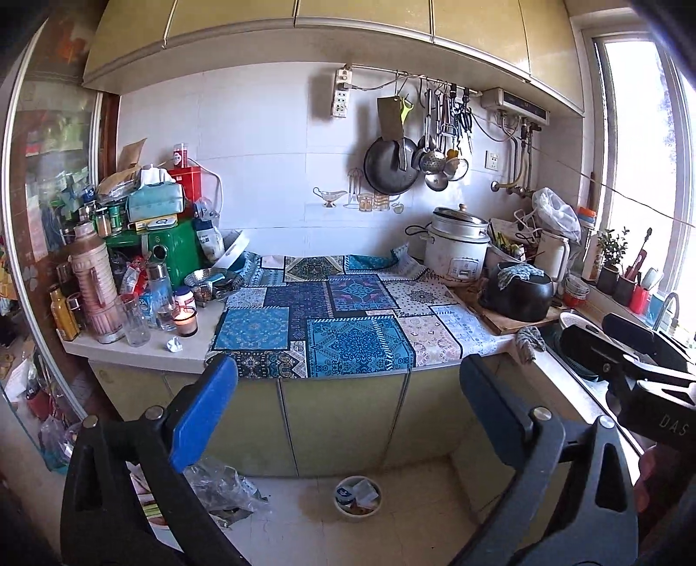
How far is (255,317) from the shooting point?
0.722m

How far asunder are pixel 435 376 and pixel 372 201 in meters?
0.687

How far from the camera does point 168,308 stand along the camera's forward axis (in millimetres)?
607

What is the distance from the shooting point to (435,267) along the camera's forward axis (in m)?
0.970

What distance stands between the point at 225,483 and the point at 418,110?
1.567 m

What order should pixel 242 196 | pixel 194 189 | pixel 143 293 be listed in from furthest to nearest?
1. pixel 242 196
2. pixel 194 189
3. pixel 143 293

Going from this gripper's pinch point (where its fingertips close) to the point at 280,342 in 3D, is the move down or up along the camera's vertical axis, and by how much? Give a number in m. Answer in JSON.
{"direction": "down", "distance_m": 0.115}

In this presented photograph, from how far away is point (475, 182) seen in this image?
1042 mm

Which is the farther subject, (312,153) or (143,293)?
(312,153)

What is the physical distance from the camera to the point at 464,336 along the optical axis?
2.243 ft

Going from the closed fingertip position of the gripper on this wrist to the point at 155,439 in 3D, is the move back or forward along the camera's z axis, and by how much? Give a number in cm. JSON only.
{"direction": "back", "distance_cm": 7.5}

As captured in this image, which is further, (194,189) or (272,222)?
(272,222)

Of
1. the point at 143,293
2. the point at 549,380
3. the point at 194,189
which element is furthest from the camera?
the point at 194,189

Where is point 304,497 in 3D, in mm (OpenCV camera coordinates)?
(-179, 881, 815)

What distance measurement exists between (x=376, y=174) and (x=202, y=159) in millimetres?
667

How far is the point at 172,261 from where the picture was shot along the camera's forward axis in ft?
2.216

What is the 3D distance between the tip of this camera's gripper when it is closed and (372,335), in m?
0.562

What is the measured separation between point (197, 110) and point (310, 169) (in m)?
0.532

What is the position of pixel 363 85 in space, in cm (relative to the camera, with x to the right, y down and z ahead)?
(5.5, -72.7, 79.8)

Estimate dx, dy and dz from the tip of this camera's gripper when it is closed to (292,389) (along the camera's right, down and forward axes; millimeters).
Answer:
(-143, 241, 501)

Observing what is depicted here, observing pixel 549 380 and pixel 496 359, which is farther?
pixel 496 359

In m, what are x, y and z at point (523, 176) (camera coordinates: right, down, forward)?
(0.859, -0.513, 1.032)

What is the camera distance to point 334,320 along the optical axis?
0.738 metres

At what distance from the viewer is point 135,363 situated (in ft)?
1.702

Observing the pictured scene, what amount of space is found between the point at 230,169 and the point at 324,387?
82.6cm

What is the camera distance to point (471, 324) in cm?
73.8

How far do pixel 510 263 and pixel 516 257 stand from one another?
0.140 m
